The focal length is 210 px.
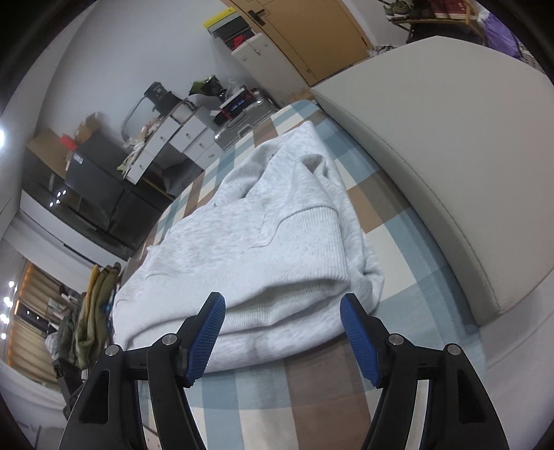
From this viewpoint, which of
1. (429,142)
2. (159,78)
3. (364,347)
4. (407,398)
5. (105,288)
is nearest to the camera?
(407,398)

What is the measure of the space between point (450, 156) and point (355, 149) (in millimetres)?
159

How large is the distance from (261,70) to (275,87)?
0.584 feet

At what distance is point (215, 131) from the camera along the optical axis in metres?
1.490

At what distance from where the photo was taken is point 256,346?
0.153 m

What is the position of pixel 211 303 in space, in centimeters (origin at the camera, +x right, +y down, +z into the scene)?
(-4.0, 3.4, 10.9)

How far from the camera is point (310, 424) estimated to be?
0.126 meters

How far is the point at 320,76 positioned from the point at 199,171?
152.5 centimetres

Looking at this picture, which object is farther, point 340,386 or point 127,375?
point 340,386

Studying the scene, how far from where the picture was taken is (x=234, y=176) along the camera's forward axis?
31.2 centimetres

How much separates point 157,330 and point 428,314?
0.845 ft

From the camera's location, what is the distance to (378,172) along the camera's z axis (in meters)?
0.218

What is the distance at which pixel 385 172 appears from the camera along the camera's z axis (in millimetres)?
213

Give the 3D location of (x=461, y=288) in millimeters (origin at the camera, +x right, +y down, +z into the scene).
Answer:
(134, 36, 118)

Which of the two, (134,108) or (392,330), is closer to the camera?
(392,330)

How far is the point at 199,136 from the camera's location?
5.123 ft

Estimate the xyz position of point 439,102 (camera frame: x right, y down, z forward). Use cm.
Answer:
(15.8, -14.0, 13.9)

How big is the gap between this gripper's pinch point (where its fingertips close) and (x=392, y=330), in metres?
0.087

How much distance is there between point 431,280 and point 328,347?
0.325ft

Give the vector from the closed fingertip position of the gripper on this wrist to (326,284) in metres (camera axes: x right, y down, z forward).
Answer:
(0.026, -0.008, 0.006)

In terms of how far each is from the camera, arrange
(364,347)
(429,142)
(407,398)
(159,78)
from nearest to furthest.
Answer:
(407,398) < (364,347) < (429,142) < (159,78)

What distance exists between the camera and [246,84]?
4.920 feet

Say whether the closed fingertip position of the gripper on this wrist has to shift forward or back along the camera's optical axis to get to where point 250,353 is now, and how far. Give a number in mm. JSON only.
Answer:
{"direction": "forward", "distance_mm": 25}

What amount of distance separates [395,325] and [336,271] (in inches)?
2.73

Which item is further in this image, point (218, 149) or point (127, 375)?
point (218, 149)

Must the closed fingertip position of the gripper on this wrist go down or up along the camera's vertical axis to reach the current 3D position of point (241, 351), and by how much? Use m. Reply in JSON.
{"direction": "down", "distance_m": 0.054}

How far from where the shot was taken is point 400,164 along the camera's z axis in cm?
15.4
